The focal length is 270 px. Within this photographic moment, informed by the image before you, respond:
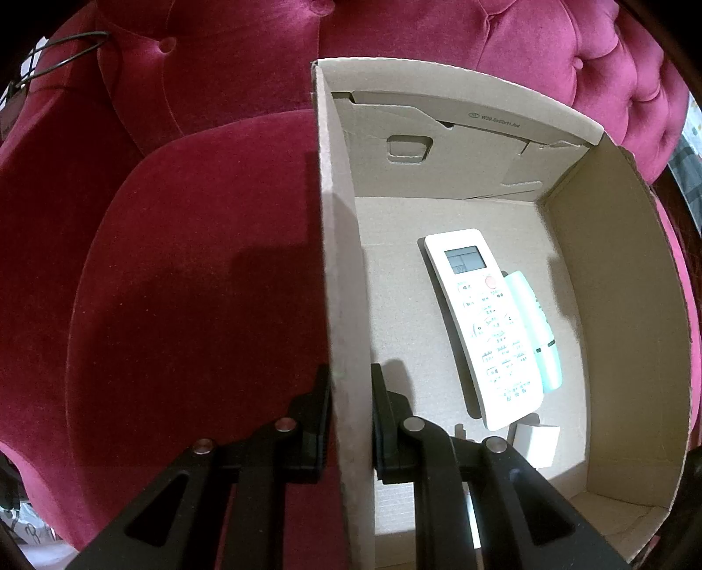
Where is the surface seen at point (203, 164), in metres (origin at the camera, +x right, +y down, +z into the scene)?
(-0.148, -0.145, 0.230)

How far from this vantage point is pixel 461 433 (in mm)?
148

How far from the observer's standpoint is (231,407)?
15.1 centimetres

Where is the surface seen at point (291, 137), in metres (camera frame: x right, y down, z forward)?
(-0.055, -0.170, 0.238)

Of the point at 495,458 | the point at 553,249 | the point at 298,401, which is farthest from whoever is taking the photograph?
the point at 553,249

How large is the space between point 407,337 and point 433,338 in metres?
0.017

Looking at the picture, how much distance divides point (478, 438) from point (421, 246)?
14.0 centimetres

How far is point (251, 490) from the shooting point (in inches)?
2.00

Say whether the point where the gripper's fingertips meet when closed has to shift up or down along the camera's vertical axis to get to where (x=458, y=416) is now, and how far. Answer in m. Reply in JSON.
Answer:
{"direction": "down", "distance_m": 0.039}

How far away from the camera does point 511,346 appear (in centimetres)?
14.3

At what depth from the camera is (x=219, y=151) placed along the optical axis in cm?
23.6

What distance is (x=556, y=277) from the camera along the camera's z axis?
0.181 m

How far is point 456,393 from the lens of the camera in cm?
15.7

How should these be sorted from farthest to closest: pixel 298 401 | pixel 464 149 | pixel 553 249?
pixel 553 249 > pixel 464 149 > pixel 298 401

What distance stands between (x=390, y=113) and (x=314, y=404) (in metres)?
0.152

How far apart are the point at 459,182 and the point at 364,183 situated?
75mm

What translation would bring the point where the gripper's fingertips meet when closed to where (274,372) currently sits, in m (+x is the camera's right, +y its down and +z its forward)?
(-0.043, 0.008, 0.028)

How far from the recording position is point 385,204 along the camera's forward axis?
0.198 metres

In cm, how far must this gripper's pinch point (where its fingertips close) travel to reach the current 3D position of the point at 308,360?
3.8

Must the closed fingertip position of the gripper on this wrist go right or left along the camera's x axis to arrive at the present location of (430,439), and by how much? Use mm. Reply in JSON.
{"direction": "right", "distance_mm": 26}

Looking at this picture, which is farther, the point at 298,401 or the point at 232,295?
the point at 232,295

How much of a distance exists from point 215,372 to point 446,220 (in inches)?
7.91

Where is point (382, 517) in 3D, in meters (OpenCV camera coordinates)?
(0.024, 0.138, 0.132)

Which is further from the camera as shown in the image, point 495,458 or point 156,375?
point 156,375

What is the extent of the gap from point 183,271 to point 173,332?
0.049 metres

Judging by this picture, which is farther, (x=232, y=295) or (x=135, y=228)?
(x=135, y=228)

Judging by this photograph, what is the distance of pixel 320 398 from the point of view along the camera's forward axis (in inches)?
3.47
